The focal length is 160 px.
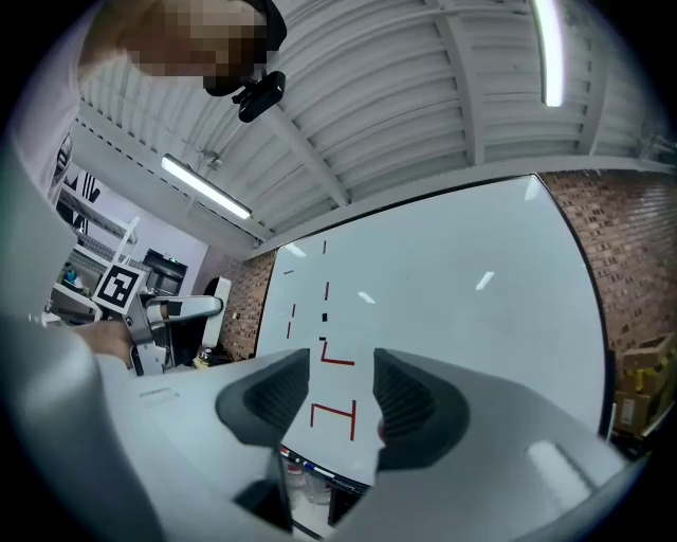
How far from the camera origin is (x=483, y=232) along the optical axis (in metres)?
0.341

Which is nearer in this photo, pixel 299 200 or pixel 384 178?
pixel 384 178

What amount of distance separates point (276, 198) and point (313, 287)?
1.932m

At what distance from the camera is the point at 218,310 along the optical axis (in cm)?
19.5

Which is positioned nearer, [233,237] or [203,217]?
[203,217]

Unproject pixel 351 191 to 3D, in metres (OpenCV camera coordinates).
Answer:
(0.153, -1.005, 1.881)

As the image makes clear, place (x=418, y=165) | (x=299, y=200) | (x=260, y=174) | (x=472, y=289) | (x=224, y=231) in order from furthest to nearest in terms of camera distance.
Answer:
(x=224, y=231)
(x=299, y=200)
(x=260, y=174)
(x=418, y=165)
(x=472, y=289)

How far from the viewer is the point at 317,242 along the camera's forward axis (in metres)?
0.687

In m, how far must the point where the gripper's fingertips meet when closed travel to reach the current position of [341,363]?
0.379

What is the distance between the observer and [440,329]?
325mm

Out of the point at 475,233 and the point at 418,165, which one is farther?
the point at 418,165

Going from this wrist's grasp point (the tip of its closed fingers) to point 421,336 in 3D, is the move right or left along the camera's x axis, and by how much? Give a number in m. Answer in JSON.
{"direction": "right", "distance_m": 0.203}

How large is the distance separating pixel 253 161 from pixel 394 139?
152.0 cm

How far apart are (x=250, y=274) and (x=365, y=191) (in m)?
2.225

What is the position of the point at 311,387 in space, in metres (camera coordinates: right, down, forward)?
(-0.088, 0.368, 0.433)

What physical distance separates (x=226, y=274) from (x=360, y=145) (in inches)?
141.98

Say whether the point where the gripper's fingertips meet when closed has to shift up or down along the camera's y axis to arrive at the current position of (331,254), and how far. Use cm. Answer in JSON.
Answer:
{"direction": "up", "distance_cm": 11.6}

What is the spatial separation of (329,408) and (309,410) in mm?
81

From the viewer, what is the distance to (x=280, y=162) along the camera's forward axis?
5.005 ft

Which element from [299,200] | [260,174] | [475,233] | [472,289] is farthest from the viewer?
[299,200]

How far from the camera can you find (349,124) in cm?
115.2

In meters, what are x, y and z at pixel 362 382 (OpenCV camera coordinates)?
(0.060, 0.293, 0.368)

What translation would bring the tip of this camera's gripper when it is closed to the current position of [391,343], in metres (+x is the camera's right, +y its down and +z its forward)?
(0.139, 0.130, 0.266)

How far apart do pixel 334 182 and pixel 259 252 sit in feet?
5.778

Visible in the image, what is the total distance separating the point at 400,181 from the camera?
5.476 feet

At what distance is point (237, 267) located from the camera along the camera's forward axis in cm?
298.8

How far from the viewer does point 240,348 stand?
6.325ft
